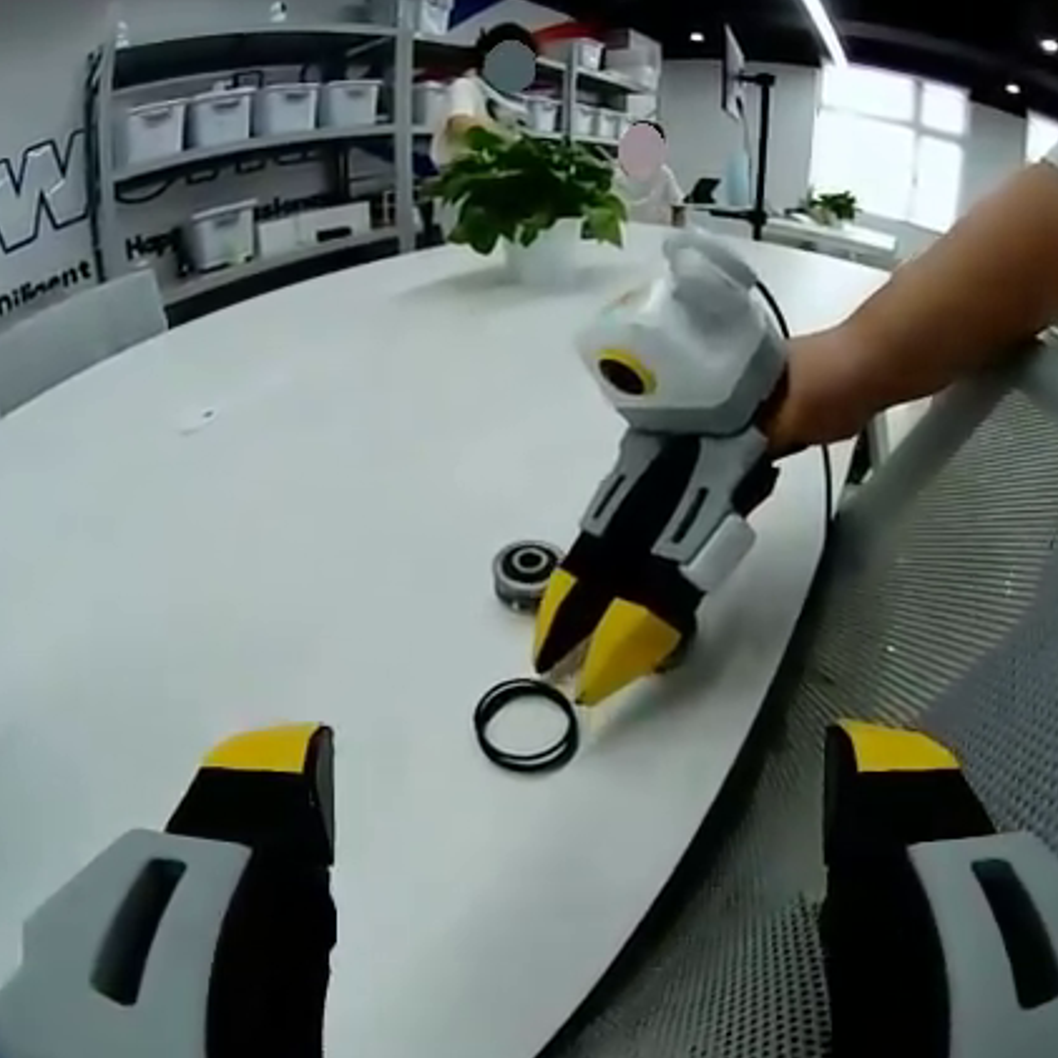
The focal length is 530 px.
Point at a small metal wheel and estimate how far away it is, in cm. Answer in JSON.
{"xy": [523, 566], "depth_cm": 29.0}
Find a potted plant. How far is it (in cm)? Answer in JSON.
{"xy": [838, 204], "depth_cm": 352.0}
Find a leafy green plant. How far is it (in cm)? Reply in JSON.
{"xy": [513, 184], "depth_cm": 80.3}
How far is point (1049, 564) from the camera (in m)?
0.168
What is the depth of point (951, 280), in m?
0.238
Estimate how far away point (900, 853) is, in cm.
5.4
